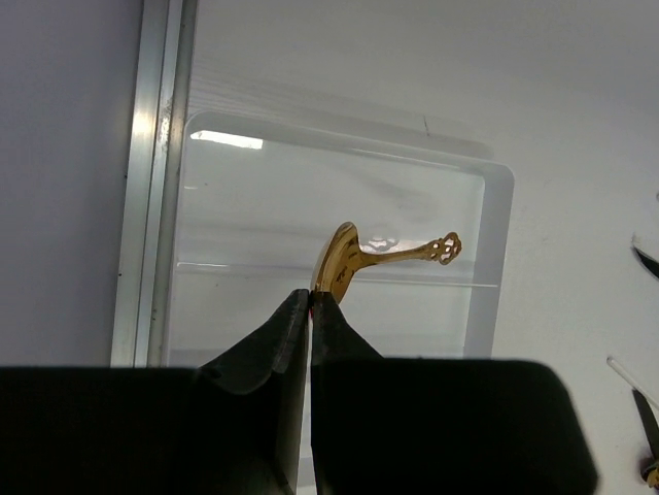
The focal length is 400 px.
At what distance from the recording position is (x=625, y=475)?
0.488m

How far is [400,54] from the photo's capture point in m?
0.327

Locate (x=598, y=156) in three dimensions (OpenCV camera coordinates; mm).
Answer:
(283, -101, 412)

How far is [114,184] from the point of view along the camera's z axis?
10.49 inches

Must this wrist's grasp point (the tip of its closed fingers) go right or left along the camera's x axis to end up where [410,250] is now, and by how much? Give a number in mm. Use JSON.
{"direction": "right", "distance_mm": 78}

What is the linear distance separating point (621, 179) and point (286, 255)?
37.5 cm

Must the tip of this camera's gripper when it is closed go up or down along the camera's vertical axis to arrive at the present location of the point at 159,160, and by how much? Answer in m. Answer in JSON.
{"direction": "up", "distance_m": 0.080}

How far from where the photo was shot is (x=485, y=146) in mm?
365

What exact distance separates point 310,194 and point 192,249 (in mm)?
97

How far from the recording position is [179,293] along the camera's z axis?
0.288 m

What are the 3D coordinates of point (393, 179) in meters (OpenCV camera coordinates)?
(0.057, -0.061, 0.335)

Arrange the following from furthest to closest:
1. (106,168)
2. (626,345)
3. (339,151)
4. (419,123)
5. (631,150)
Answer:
1. (626,345)
2. (631,150)
3. (419,123)
4. (339,151)
5. (106,168)

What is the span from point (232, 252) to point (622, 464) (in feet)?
1.751

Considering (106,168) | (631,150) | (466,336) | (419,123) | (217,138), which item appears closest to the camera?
(106,168)

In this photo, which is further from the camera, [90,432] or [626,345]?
[626,345]

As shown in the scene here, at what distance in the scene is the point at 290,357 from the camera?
0.282 ft

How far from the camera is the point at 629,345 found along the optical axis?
0.464 metres

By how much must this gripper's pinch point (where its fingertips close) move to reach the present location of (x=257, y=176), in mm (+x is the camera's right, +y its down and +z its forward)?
(-44, -74, 149)

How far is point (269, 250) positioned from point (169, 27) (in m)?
0.168

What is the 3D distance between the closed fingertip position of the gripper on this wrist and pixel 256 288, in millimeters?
164

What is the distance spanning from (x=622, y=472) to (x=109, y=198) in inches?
24.76

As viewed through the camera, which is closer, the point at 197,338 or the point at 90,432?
the point at 90,432

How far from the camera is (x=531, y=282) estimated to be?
402 mm

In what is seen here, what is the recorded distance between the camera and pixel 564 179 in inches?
15.77

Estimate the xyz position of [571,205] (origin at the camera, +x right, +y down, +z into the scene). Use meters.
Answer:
(0.252, -0.049, 0.408)

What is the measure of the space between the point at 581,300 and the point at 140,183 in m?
0.441
